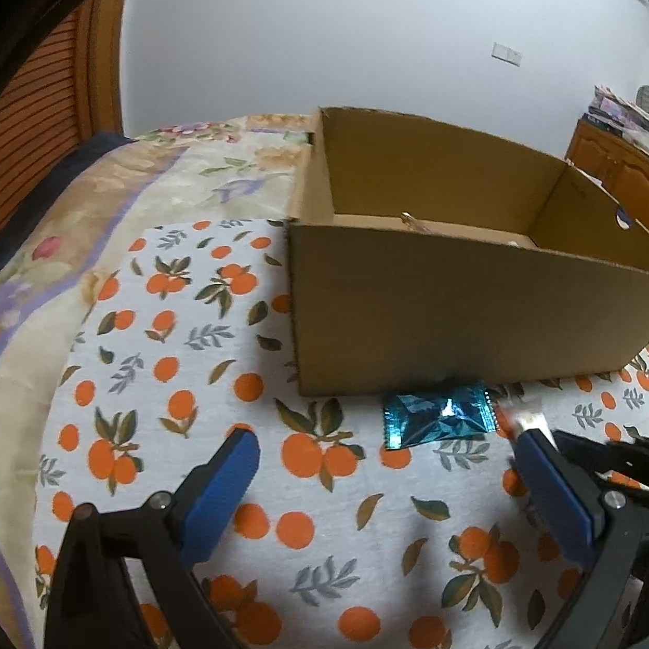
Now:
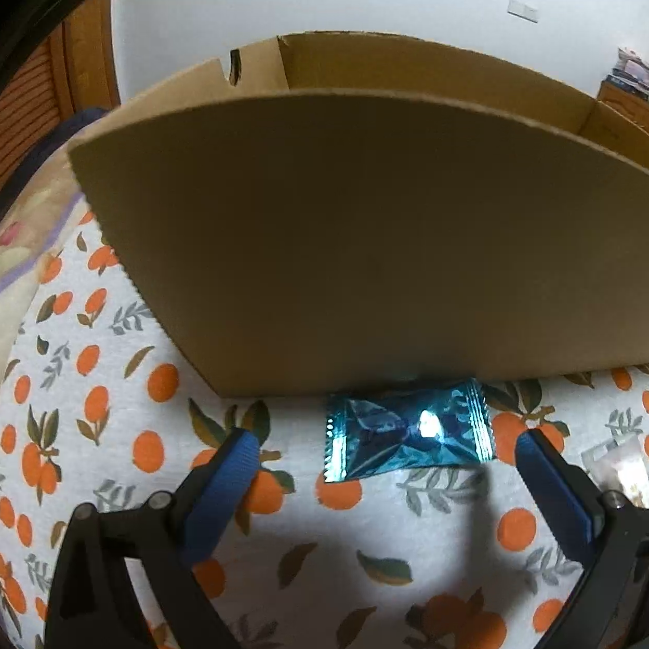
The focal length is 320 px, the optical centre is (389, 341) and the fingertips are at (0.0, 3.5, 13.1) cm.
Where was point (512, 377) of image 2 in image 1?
[504, 380]
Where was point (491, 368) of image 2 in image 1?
[494, 374]
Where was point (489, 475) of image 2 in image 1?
[493, 444]
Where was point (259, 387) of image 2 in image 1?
[339, 387]
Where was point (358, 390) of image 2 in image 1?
[405, 388]
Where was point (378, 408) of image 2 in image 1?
[419, 399]
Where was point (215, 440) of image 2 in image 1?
[301, 427]
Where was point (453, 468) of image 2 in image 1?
[469, 439]
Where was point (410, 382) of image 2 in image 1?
[439, 382]
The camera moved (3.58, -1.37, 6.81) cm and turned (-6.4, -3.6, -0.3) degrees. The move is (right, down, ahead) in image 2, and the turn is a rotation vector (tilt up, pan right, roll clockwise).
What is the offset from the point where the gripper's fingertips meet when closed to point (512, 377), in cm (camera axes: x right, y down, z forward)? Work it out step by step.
Match in image 1: (504, 380)
Lens distortion: small
Without the rotation = (504, 380) rotated by (6.4, 3.6, 0.3) degrees = (526, 345)
Disparity in y = 345 − 377 = -32 px
Pixels from centre = 345 − 341 = 4 px
Depth = (focal length × move down − pixels from centre × move ahead) ÷ disparity = (320 × (-1.37) − 4 × 6.81) ÷ (-32) = (-438.4 − 27.24) ÷ (-32) = -465.64 ÷ (-32) = 14.6 cm
Right of the camera ≈ 5.9 cm
Down from the camera ≈ 1.7 cm
Offset = (right, down, depth) − fingertips = (5.9, 1.7, 14.6) − (0.0, 3.5, 13.1) = (5.9, -1.8, 1.5) cm
If I closed now, would that point be between the fingertips? no
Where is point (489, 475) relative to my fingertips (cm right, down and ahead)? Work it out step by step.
Match in image 1: (493, 444)
Lens distortion: large, but it has little effect on this depth
Without the rotation = (493, 444) rotated by (6.4, 3.6, 0.3) degrees = (512, 408)
Disparity in y = 408 − 475 = -67 px
Pixels from centre = 408 − 341 = 67 px
Depth = (focal length × move down − pixels from centre × move ahead) ÷ disparity = (320 × (-1.37) − 67 × 6.81) ÷ (-67) = (-438.4 − 456.27) ÷ (-67) = -894.67 ÷ (-67) = 13.4 cm
Right of the camera ≈ 4.6 cm
Down from the camera ≈ 6.2 cm
Offset = (right, down, depth) − fingertips = (4.6, 6.2, 13.4) − (0.0, 3.5, 13.1) = (4.6, 2.7, 0.3) cm
If I closed now, would that point be between the fingertips? no
